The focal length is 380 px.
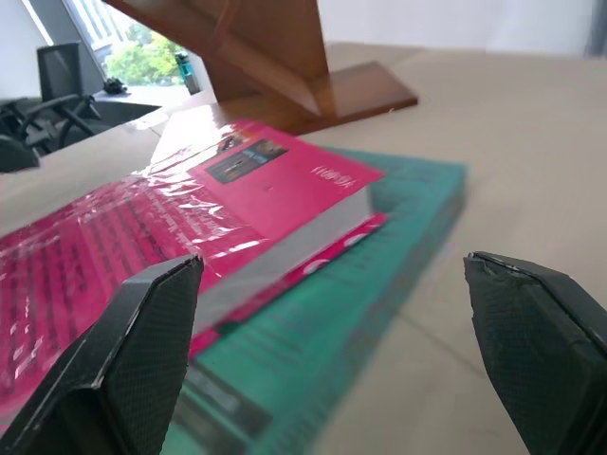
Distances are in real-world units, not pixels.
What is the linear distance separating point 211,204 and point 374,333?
10.2 centimetres

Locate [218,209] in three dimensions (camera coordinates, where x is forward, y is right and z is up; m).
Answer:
(0.187, -0.039, 0.010)

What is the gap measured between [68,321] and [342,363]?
109 millimetres

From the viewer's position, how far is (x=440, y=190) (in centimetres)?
19.5

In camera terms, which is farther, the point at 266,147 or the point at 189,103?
the point at 189,103

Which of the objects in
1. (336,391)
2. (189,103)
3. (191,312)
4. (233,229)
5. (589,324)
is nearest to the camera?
(589,324)

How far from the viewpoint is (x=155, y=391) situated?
69 mm

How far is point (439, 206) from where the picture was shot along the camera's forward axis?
18.6 cm

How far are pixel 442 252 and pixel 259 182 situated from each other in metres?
0.103

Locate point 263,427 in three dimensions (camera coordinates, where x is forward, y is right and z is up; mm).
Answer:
(121, -11, -64)

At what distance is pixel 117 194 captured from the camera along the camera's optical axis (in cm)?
23.2

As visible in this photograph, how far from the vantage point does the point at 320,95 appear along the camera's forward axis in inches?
16.44

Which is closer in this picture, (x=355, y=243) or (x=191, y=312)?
(x=191, y=312)

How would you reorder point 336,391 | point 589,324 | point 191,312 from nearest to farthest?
point 589,324 < point 191,312 < point 336,391

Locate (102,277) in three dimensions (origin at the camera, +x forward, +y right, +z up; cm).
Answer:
(16.7, -8.6, -2.1)

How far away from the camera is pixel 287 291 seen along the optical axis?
166 mm

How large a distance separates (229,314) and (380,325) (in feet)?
0.206

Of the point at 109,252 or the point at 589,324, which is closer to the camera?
the point at 589,324

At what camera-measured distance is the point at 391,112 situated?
35.8 centimetres

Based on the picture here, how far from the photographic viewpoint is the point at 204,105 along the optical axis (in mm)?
533

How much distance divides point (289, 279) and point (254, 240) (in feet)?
0.080

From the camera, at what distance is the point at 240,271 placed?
0.488ft

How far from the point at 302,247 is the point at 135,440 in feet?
0.363
